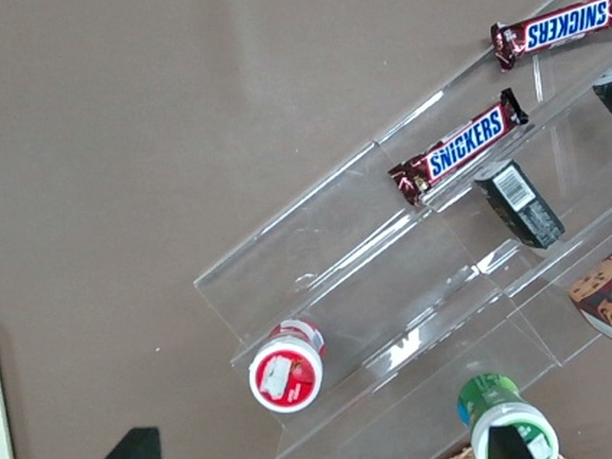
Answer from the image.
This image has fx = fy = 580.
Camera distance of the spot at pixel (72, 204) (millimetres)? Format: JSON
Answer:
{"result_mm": 602}
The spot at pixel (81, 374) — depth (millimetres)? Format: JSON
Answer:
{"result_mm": 619}
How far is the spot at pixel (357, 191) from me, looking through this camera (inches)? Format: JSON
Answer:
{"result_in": 22.7}
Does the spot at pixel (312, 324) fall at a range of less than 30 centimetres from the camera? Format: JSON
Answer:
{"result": false}
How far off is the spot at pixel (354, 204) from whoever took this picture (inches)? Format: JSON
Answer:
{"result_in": 22.7}
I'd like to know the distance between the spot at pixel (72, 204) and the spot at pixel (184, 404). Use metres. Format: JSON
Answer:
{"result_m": 0.233}
